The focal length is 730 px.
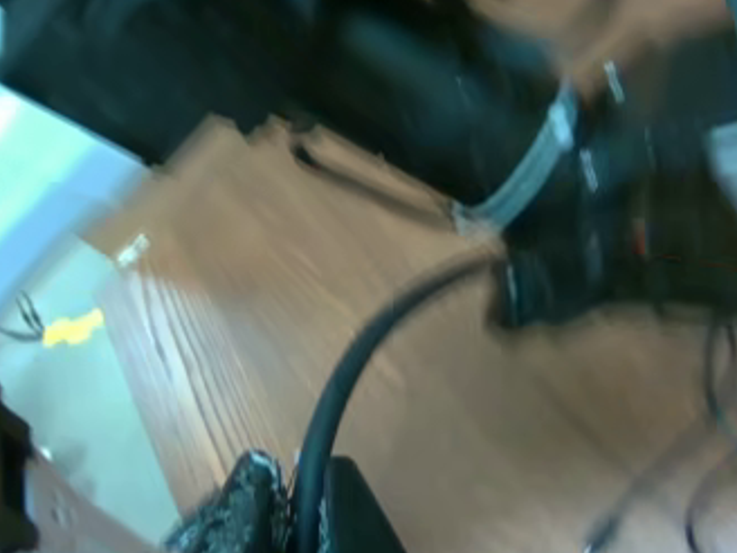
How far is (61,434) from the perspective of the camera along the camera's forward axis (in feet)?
7.28

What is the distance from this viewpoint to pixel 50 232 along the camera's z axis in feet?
0.69

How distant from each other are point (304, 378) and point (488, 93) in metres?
0.56

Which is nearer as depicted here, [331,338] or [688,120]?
[688,120]

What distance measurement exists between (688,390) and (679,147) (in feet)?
1.29

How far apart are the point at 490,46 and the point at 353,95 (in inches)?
1.87

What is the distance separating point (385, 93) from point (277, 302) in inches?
24.10

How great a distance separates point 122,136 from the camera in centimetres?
19.0

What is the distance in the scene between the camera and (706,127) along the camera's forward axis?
8.15 inches

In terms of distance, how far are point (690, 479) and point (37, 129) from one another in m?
0.50

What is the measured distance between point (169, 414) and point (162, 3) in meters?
0.70

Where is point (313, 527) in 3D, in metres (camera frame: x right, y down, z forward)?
(-0.006, 0.027, 0.080)

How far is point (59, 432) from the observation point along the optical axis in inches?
87.89

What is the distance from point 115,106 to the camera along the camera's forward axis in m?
0.18

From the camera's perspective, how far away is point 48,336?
8.231 feet

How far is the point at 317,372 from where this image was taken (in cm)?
73.9

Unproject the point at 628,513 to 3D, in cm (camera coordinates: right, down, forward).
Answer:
(18.3, 16.7, 54.4)

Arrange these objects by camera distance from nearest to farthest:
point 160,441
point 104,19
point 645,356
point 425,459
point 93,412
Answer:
point 104,19 < point 645,356 < point 425,459 < point 160,441 < point 93,412

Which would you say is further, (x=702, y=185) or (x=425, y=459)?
(x=425, y=459)

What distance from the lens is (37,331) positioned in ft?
8.41

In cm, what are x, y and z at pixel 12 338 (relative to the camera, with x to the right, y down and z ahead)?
(-132.0, 22.9, 262.5)

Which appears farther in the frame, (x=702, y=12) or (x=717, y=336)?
(x=702, y=12)

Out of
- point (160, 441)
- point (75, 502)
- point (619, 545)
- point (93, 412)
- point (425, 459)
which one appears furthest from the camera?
point (93, 412)
